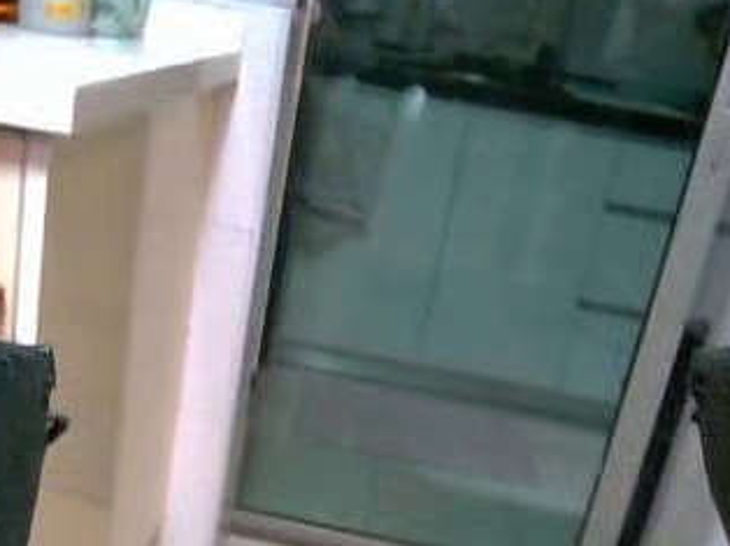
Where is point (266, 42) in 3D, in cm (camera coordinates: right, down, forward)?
(-11.6, -26.7, 108.5)

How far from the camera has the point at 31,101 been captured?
64.6 centimetres

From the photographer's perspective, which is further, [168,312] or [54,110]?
[168,312]

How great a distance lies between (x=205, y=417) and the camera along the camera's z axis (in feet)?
3.984

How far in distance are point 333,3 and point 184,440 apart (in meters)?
0.590

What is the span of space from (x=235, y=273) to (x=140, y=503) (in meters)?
0.302

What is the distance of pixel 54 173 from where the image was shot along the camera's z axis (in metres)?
0.692

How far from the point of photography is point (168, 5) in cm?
106.7

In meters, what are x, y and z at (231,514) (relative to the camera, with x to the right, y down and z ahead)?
(-0.200, 0.357, 1.382)

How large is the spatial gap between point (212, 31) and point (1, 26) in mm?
251

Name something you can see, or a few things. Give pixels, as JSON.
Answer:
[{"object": "glass door", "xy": [538, 196]}]

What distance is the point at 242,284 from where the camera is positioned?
1.163m

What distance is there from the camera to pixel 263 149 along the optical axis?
111.9cm

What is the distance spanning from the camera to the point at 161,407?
112.5cm

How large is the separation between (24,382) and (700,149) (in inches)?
46.13

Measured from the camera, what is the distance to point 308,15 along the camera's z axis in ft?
3.703

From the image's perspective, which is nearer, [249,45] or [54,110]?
[54,110]
